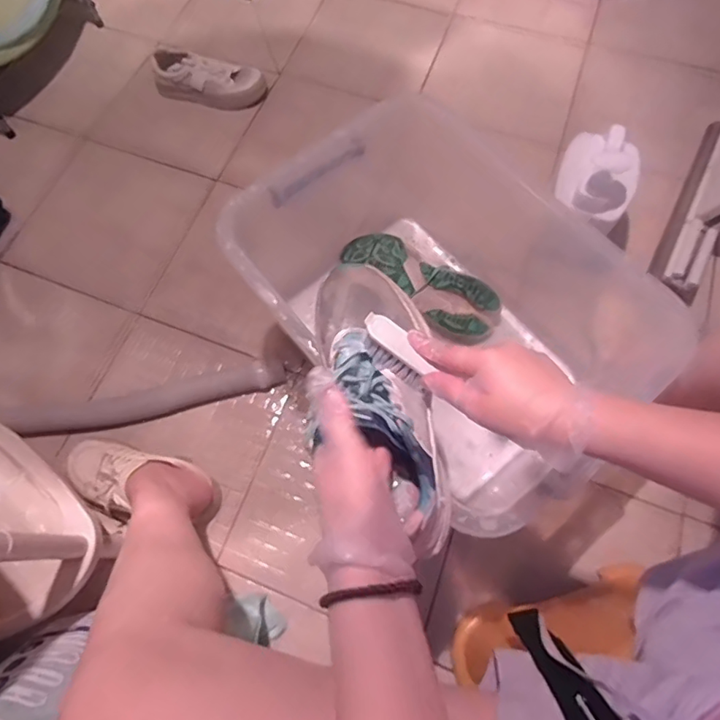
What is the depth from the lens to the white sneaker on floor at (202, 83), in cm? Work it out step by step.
Opposite edges: (151, 66), (266, 93)
Physical size parallel to the image plane ~ 23.9 cm
Size in the image = sqrt((266 - 151)**2 + (93 - 66)**2) = 118 px
Focal length ~ 530 px
Distance from the camera = focal length * physical size / size in the image = 530 * 23.9 / 118 = 107.3 cm
